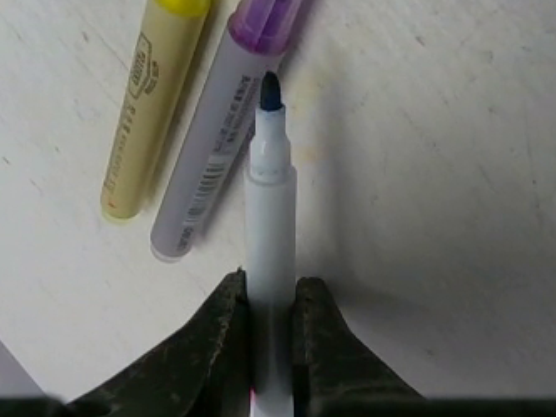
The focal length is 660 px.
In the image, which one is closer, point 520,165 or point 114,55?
point 520,165

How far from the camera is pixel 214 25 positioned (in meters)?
0.12

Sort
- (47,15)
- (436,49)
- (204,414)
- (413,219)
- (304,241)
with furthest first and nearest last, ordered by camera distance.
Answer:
(47,15) → (304,241) → (413,219) → (436,49) → (204,414)

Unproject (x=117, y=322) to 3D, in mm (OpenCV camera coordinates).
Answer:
(-61, 43, 250)

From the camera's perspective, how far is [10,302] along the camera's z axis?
1.121ft

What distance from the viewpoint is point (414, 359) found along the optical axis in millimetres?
139

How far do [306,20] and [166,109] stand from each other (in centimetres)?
4.2

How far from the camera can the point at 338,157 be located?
122 millimetres

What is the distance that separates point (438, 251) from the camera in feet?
0.38

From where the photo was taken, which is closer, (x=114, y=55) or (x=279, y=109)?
(x=279, y=109)

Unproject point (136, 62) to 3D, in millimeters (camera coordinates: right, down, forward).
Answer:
(-28, -29, 130)

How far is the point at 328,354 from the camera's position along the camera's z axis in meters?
0.10

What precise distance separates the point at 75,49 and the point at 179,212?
1.94 inches

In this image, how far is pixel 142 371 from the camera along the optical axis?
91mm

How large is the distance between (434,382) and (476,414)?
112mm

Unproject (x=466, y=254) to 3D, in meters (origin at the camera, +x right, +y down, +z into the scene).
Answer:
(0.033, 0.008, 0.113)

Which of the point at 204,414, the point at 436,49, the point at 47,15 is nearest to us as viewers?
the point at 204,414

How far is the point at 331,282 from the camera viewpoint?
0.471 ft

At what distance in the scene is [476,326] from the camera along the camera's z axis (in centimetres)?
12.1

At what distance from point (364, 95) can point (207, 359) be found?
50 millimetres

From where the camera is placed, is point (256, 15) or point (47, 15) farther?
point (47, 15)
